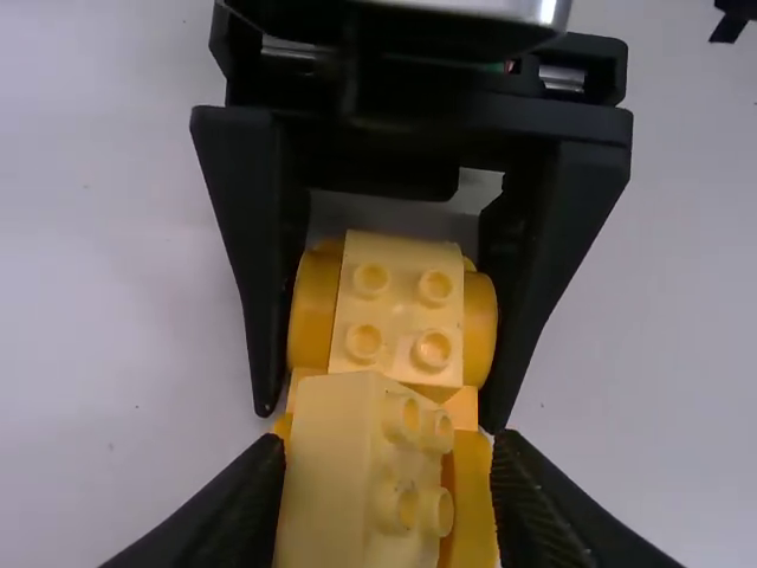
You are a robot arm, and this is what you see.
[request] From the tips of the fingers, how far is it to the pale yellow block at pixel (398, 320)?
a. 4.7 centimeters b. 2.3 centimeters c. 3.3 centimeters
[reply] c
